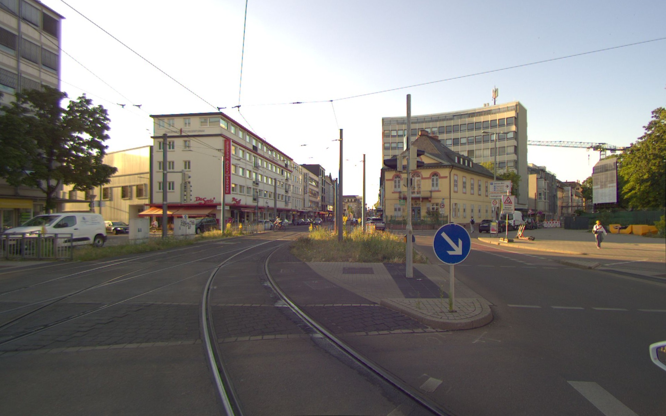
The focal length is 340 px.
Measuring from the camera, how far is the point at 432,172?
5068 cm

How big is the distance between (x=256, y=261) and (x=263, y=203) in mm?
55409

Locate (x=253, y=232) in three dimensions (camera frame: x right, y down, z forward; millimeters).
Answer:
(-7790, 2033, 32411)

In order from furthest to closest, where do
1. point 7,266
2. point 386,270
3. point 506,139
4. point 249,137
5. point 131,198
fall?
point 506,139, point 249,137, point 131,198, point 7,266, point 386,270

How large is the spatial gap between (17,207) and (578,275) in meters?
35.8

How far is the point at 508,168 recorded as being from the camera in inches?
3123

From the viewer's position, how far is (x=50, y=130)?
25624 millimetres

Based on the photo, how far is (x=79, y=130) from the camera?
25823mm

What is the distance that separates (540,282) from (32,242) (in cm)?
1656

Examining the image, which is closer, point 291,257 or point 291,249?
point 291,257

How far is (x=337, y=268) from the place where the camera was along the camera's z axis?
9947mm

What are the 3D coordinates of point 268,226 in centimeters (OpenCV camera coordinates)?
(-946, 212, 4831)

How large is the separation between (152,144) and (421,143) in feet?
134

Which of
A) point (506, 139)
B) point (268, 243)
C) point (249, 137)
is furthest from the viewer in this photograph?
point (506, 139)

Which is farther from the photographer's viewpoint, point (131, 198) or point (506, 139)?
point (506, 139)

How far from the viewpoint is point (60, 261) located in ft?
38.6

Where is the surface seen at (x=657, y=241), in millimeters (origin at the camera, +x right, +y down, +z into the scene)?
(22489, 2088, 23839)

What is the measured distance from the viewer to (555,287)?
7447 mm

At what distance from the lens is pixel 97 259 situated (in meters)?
12.6

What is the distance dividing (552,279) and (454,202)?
149 ft

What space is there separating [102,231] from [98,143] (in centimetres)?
1241

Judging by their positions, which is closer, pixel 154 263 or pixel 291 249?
pixel 154 263

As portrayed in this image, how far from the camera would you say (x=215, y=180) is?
47.9 metres
